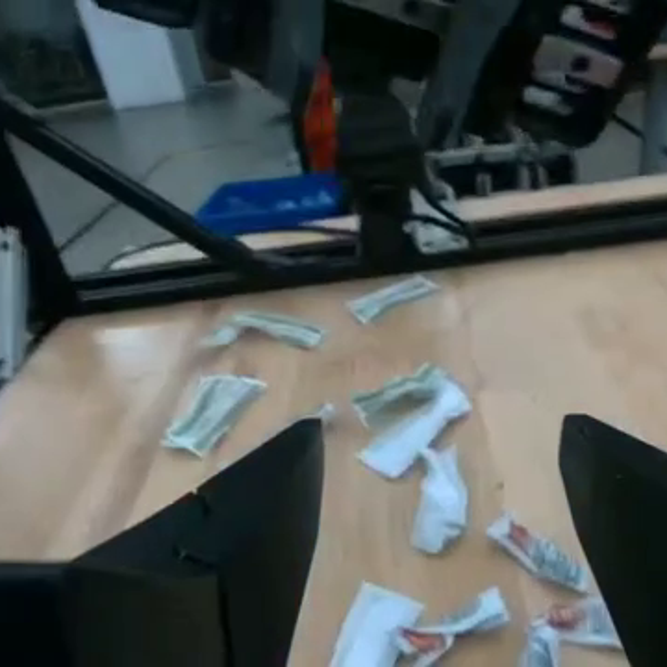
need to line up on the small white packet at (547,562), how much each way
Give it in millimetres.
right 74 millimeters, down 160 millimeters

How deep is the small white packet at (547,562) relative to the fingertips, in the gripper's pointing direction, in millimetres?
152 millimeters

